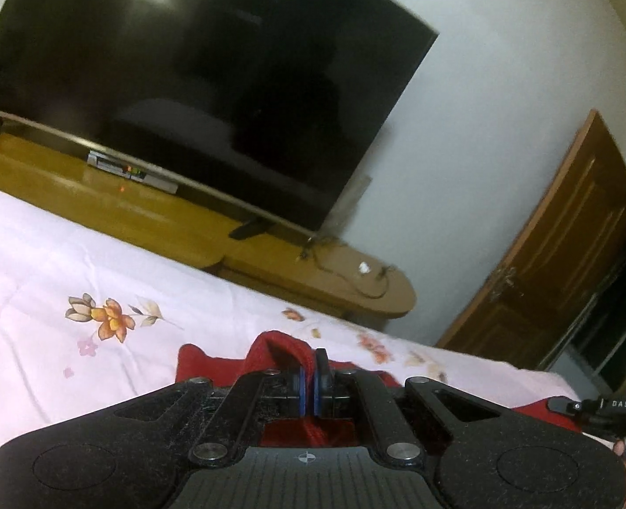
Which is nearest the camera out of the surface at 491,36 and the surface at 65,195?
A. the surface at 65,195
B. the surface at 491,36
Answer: A
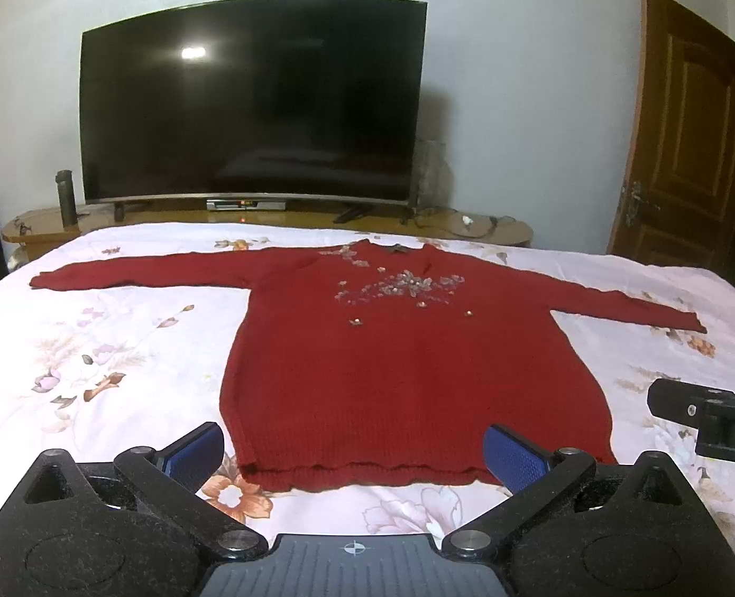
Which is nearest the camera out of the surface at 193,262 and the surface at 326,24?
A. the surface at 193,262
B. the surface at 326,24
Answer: A
